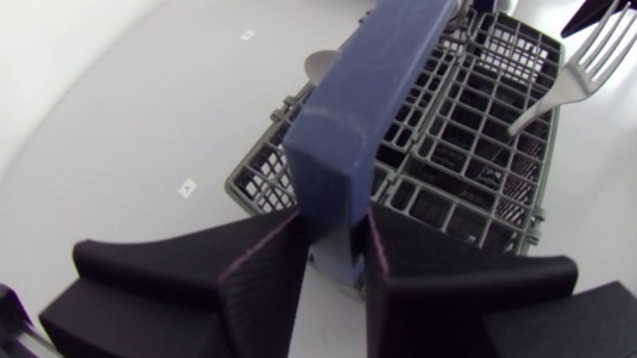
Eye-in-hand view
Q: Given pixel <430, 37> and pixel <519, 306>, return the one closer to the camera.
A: pixel <519, 306>
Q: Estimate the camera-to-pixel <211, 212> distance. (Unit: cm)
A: around 29cm
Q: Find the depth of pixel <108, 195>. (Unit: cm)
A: around 32cm
